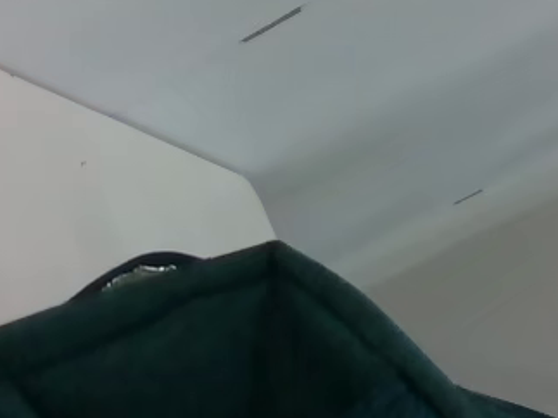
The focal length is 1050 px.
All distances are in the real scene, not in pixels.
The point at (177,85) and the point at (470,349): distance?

About 100.3cm, straight-line.

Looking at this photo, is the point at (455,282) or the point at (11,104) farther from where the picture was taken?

It's the point at (455,282).

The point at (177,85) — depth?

It's about 69.1cm away.

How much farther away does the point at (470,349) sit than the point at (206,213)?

I'd say 79.5cm.

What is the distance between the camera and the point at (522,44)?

87.4cm.

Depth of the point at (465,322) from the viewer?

Estimated at 158.3cm.

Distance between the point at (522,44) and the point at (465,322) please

My estimate is 77.7cm.

